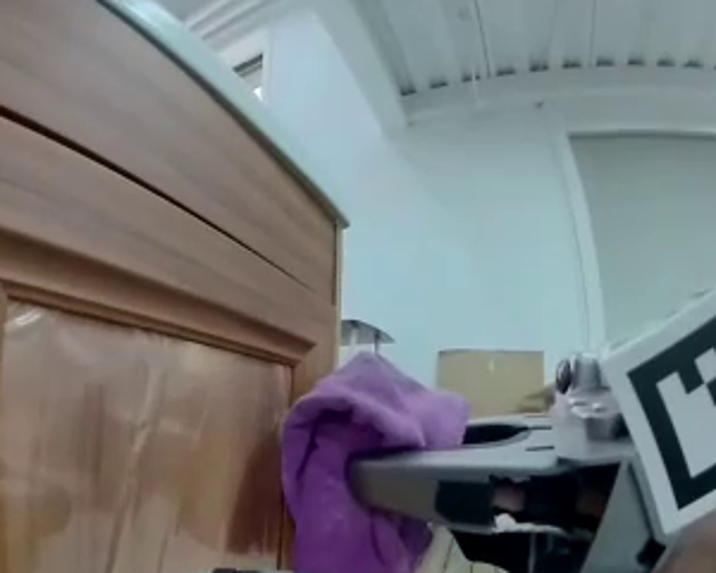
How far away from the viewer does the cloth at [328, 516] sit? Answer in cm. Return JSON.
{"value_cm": 16.6}
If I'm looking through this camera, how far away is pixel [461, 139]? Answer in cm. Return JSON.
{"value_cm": 277.6}
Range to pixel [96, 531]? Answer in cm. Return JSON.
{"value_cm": 7.9}
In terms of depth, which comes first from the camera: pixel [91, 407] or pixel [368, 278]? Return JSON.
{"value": "pixel [91, 407]"}
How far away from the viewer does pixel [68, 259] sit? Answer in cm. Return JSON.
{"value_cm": 9.0}
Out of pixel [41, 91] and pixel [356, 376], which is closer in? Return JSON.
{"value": "pixel [41, 91]"}
